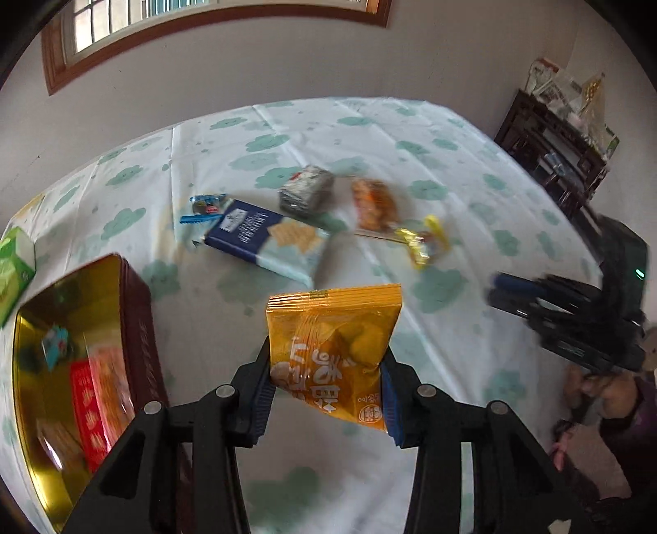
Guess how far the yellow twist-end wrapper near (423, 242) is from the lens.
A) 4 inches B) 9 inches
B

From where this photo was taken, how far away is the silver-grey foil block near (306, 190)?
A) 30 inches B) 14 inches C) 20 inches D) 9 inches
D

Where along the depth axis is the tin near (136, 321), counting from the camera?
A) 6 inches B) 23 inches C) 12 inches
A

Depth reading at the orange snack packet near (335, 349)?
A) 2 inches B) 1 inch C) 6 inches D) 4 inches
D

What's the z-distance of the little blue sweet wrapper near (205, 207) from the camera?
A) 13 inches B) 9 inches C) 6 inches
B

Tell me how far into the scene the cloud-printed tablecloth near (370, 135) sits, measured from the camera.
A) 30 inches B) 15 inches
B

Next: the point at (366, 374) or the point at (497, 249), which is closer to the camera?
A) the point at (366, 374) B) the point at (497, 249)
A

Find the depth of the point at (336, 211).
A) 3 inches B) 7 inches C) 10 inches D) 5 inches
C

